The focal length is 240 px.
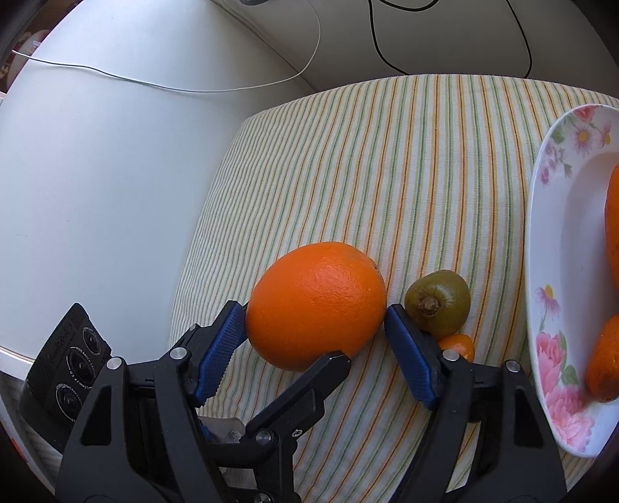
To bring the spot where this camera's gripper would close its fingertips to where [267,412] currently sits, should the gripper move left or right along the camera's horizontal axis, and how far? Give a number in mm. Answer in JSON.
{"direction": "left", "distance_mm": 18}

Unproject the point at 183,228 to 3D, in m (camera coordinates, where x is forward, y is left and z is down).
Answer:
(0.297, 0.177, -0.024)

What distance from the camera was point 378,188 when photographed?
14.4cm

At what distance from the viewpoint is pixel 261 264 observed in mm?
192

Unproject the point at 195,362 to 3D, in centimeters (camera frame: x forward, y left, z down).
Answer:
(6.8, 4.0, 4.0)

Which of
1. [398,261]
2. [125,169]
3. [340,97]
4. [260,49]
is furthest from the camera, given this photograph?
[260,49]

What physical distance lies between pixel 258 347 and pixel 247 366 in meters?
0.08

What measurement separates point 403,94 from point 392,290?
5.75 inches

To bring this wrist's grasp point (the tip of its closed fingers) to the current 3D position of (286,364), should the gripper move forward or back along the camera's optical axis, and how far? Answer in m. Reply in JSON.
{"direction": "back", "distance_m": 0.027}

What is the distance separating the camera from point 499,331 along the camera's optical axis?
81 millimetres

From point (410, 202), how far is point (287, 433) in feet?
0.43

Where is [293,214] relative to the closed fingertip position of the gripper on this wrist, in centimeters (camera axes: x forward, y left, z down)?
(5.7, 1.5, -6.1)

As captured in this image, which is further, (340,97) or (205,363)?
(340,97)

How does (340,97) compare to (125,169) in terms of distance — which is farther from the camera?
(125,169)

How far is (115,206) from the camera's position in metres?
0.22

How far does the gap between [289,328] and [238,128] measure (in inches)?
13.24

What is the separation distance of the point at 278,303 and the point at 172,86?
13.16 inches

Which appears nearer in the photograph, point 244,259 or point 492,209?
point 492,209

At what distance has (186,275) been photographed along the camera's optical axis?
28.0 cm

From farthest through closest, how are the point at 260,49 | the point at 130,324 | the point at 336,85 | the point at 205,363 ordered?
the point at 336,85 → the point at 260,49 → the point at 130,324 → the point at 205,363

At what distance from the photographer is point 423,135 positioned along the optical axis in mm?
131

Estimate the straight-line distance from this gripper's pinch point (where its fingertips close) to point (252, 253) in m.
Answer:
0.10

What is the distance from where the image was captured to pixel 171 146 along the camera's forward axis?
0.855 feet

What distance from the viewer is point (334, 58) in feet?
1.05

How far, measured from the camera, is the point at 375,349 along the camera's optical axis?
4.65 inches

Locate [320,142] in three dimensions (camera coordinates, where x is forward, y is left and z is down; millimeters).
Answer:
(190, -9, -88)

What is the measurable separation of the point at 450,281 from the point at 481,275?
30 millimetres
